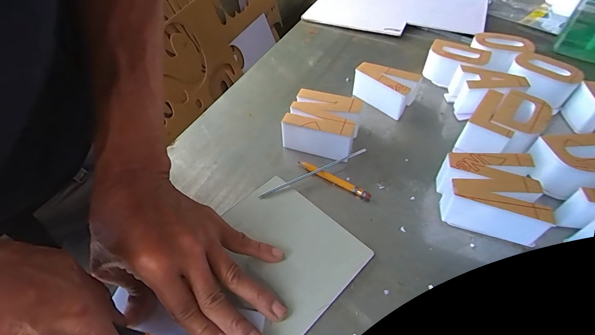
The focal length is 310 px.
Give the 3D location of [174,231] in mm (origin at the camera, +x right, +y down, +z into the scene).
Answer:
(-90, 47, 228)

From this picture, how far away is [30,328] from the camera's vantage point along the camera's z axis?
6.46 inches

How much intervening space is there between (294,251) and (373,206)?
10.1 cm

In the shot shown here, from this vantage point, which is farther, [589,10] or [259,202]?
[589,10]

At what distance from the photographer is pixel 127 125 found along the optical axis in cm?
25.1

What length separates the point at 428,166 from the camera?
0.37 meters

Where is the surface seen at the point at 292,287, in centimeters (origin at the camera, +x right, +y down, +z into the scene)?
(-0.4, 10.5, 27.2)

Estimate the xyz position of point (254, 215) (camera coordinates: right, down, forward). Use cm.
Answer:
(-4.4, 5.0, 32.5)

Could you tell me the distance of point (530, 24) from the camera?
63.8 centimetres

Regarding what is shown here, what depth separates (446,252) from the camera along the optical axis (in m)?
0.30

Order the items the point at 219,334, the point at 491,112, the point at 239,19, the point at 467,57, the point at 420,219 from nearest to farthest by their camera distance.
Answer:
the point at 219,334
the point at 420,219
the point at 491,112
the point at 467,57
the point at 239,19

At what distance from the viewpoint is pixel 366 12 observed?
3.785ft

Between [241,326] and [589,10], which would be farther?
[589,10]

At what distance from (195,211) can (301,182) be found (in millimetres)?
129

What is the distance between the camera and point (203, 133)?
0.42m

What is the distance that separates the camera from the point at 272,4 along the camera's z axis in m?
1.80

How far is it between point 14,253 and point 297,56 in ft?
1.51

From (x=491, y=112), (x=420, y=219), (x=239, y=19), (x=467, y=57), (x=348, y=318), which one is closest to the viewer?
(x=348, y=318)

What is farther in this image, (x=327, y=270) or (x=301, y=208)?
(x=301, y=208)

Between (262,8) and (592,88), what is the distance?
5.289 ft

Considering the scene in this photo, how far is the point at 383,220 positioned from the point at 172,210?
206 millimetres

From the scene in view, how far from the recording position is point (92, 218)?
23.5cm

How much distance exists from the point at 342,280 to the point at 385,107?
250 mm
